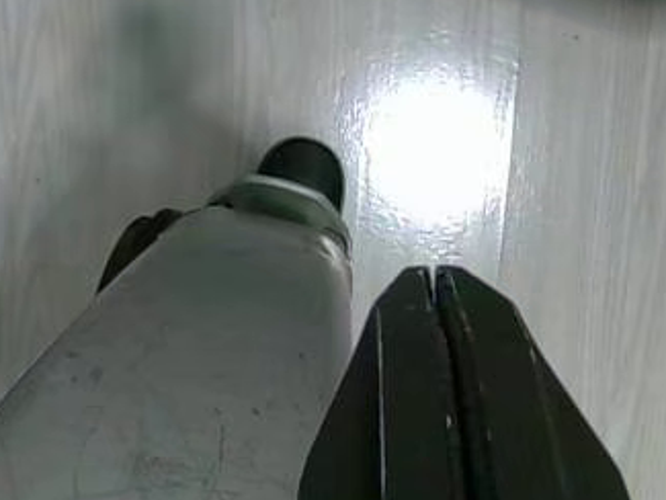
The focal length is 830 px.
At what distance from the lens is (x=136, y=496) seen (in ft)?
0.392

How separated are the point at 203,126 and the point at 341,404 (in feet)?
1.816

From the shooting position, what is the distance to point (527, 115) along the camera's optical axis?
0.620m

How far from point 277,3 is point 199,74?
0.259 feet

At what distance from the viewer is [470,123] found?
2.036 feet

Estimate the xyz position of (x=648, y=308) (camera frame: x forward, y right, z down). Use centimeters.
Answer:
(65.5, 25.4, 4.6)

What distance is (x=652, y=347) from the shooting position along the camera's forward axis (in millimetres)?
661

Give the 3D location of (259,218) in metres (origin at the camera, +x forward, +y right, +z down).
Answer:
(0.277, -0.024, -0.011)

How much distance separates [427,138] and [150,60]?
0.215 metres

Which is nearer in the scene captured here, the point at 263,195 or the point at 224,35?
the point at 263,195

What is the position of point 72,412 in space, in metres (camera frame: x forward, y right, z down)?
(0.133, -0.040, 0.025)

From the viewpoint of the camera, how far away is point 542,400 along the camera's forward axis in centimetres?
7.9

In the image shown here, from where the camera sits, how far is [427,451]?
7.5cm

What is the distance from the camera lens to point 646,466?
683 mm

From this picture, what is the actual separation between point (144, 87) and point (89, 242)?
126mm

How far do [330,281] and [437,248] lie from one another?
0.407m

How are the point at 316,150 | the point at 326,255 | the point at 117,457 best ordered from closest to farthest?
1. the point at 117,457
2. the point at 326,255
3. the point at 316,150

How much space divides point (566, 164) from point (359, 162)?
0.161 meters

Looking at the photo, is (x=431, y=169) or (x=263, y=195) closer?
(x=263, y=195)

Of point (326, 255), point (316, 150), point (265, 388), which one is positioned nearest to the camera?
point (265, 388)

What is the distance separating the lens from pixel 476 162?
0.627 meters

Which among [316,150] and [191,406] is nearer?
[191,406]

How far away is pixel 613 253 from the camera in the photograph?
645mm
